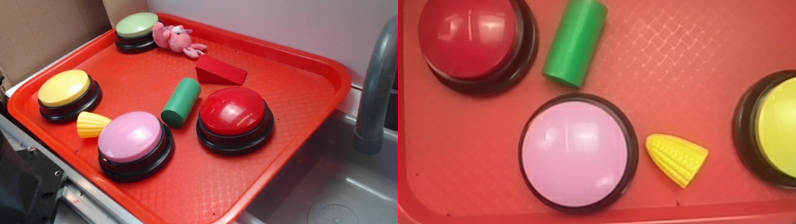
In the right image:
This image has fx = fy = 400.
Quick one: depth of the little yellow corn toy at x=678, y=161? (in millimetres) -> 295
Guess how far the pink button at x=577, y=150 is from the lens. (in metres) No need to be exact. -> 0.27
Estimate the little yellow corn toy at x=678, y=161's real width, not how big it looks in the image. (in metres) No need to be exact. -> 0.03
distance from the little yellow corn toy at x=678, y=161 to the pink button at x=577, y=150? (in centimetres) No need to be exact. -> 8
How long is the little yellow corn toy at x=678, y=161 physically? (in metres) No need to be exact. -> 0.05
